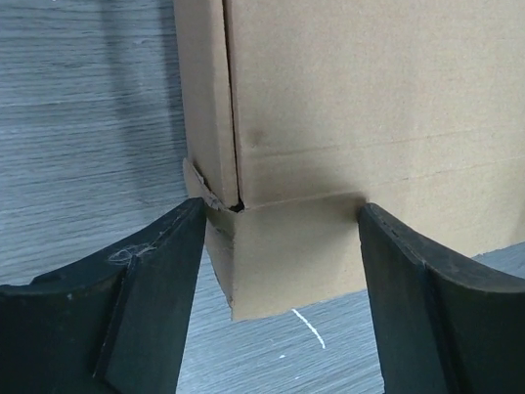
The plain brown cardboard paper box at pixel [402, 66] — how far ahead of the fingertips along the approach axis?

approximately 1.3 inches

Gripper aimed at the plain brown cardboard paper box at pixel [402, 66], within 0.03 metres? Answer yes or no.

no

